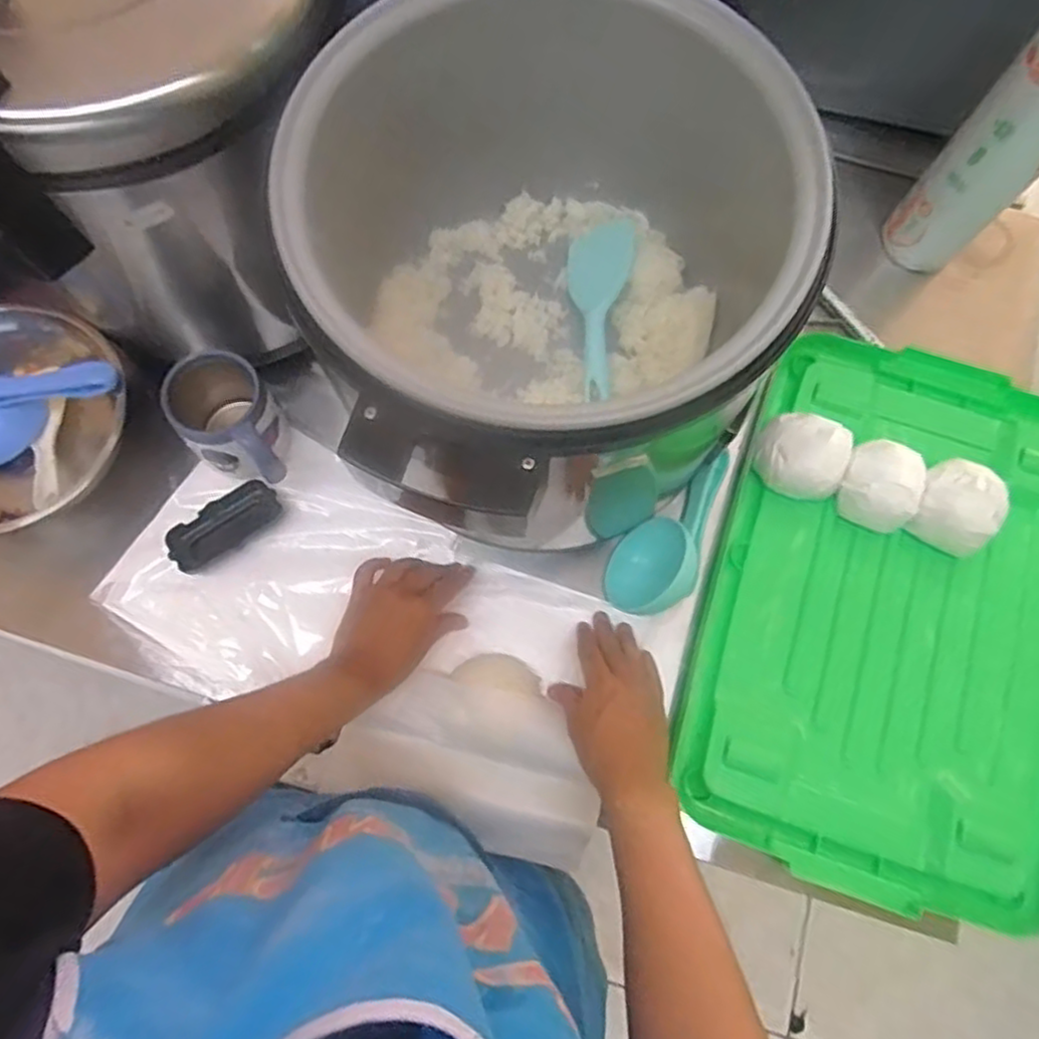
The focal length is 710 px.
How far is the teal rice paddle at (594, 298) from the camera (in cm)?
65.5
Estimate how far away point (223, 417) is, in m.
0.64
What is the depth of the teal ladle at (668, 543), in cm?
68.2
